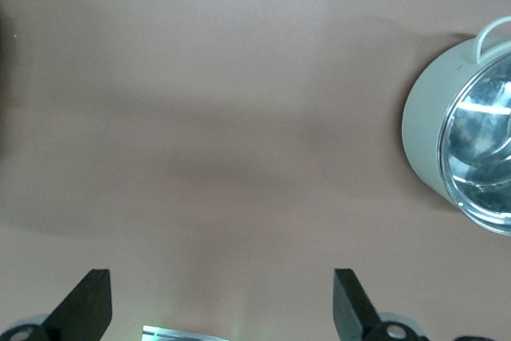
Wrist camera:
**Question:** Is the gripper going to be short of the pale loop handle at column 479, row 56 even after moving 0.2 metres in the direction it points? Return a boolean.
**Answer:** True

**Question:** Should the end effector go left or right so it's aligned with the pale loop handle?
**Answer:** right

**Question:** What's the vertical misalignment between the gripper heading and the pale loop handle, seen in the wrist cam in meters?
**Answer:** up: 0.129

